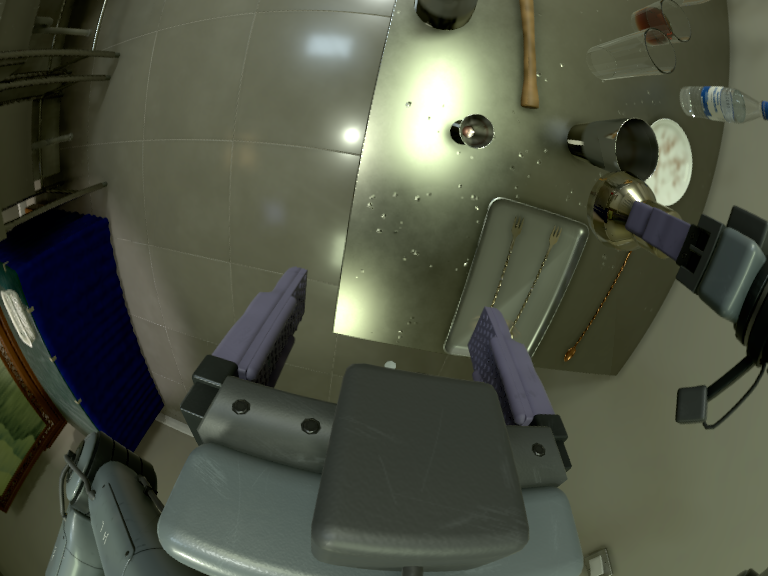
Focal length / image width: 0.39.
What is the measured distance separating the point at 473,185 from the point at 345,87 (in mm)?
867

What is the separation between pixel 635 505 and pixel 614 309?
0.492m

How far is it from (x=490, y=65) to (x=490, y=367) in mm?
424

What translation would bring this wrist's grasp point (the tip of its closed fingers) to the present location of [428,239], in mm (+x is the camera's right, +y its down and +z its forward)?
(67, -89, 309)

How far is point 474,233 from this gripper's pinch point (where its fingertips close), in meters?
0.345

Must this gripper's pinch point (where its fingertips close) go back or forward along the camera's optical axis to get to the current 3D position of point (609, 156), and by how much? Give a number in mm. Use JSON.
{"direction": "forward", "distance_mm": 104}

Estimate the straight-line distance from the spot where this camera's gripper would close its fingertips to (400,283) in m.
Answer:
0.351

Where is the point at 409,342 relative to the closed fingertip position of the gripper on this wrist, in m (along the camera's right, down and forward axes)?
(0.045, 0.095, 0.411)

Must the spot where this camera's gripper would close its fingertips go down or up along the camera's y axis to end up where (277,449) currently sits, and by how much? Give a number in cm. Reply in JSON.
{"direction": "down", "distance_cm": 2.3}

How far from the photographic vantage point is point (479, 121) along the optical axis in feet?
1.032

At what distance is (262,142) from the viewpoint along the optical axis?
1.070m

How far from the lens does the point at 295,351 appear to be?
63.14 inches

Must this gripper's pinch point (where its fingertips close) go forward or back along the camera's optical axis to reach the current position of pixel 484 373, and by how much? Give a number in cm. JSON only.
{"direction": "back", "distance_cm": 2.6}

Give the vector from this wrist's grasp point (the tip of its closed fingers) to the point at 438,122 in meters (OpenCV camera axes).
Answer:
(0.074, -0.251, 0.219)

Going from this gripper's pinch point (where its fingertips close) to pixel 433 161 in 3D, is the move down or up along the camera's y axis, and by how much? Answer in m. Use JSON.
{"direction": "up", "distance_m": 0.199}

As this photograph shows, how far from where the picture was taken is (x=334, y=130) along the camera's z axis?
1042mm

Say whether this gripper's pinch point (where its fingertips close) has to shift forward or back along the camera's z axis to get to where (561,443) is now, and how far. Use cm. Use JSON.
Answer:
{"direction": "back", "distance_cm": 7.9}

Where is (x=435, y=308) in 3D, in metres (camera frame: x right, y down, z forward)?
(0.093, 0.037, 0.528)

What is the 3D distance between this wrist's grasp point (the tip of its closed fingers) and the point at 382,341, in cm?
42.4

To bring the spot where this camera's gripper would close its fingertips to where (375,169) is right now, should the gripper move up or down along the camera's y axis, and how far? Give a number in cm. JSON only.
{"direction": "up", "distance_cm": 18.9}
